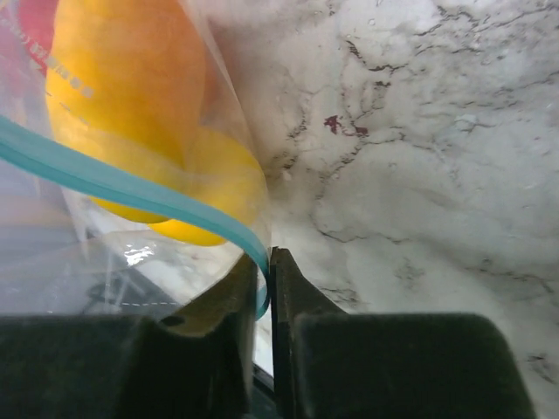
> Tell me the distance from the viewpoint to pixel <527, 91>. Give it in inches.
4.5
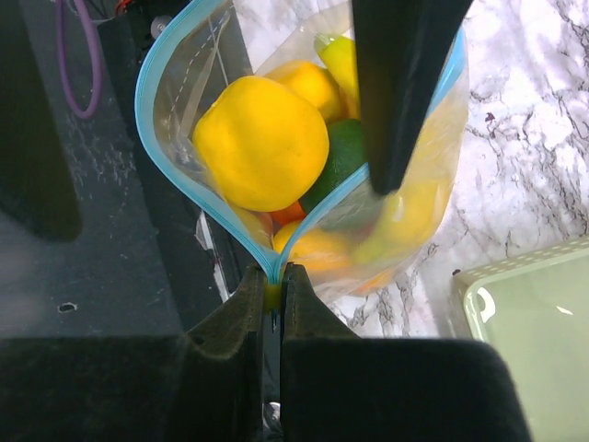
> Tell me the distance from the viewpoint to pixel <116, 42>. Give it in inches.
15.8
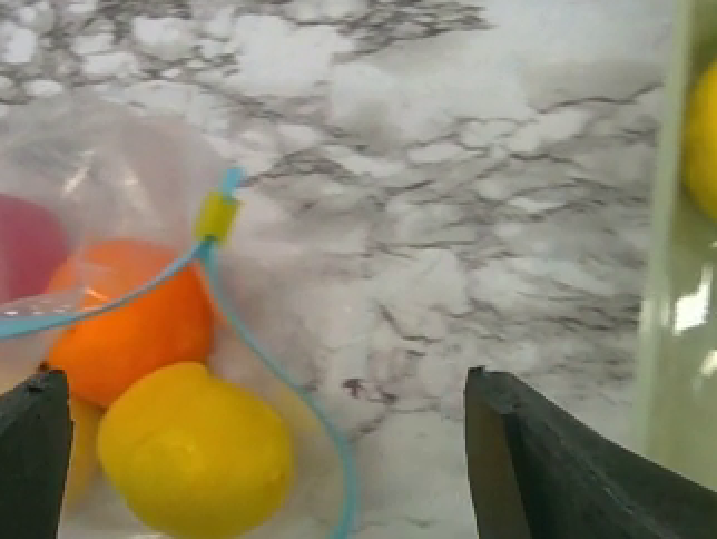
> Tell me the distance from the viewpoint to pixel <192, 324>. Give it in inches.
14.4
